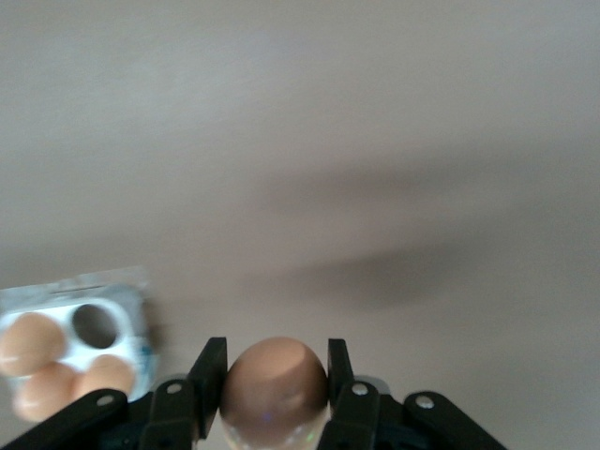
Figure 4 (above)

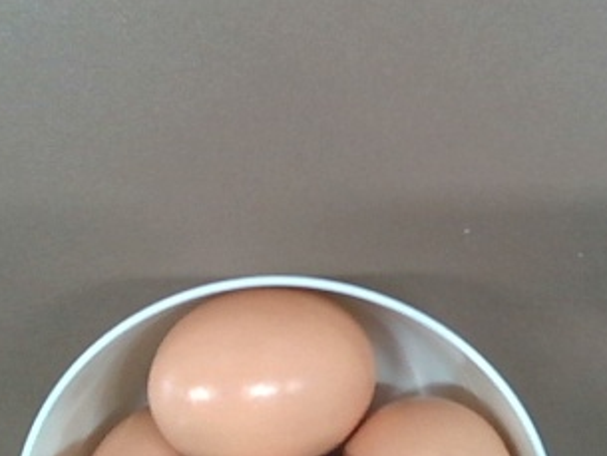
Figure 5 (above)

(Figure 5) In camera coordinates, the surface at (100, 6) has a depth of 19.2 cm.
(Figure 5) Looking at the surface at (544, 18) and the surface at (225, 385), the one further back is the surface at (544, 18).
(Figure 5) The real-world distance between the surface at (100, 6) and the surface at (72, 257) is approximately 6.4 cm.
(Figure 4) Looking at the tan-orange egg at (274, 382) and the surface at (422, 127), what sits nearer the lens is the tan-orange egg at (274, 382).
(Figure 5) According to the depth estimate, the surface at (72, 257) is 20.3 cm from the camera.
